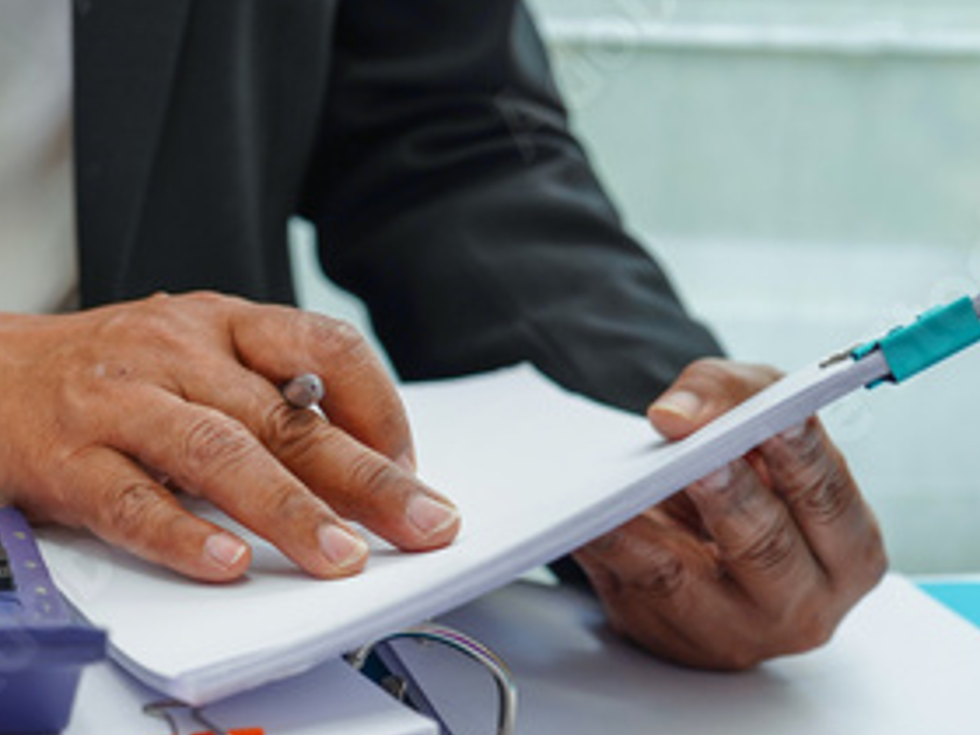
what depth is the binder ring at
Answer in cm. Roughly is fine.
62
